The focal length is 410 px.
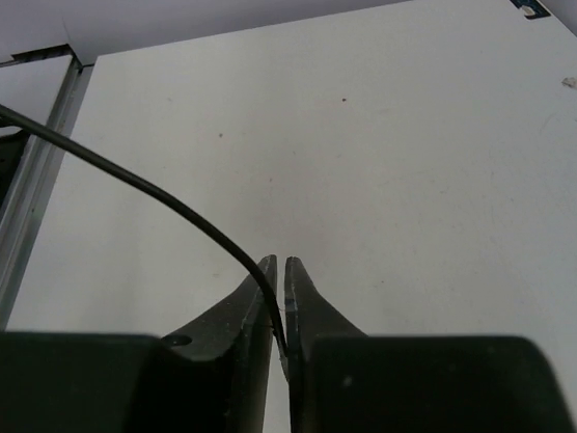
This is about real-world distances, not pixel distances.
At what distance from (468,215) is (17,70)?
28.78 inches

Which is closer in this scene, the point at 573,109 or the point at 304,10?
the point at 573,109

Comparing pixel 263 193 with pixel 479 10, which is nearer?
pixel 263 193

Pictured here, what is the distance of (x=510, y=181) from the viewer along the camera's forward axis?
0.41m

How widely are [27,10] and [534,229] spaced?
0.77 m

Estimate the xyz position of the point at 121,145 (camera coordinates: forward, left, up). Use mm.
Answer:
(529, 215, 91)

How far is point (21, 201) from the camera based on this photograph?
0.50 metres

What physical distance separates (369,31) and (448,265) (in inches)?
16.20

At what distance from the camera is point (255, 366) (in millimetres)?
82

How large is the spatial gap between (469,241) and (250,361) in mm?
348

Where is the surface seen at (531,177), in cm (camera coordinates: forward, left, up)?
(40.8, -24.9, 4.0)

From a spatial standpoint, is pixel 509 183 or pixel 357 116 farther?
pixel 357 116

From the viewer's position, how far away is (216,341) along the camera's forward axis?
7.4 cm

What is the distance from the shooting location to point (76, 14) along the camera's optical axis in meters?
0.66

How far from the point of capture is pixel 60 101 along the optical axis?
621 millimetres

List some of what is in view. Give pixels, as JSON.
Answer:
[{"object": "thin black cable", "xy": [153, 191]}]

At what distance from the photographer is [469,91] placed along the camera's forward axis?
501 millimetres

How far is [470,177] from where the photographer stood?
419 millimetres
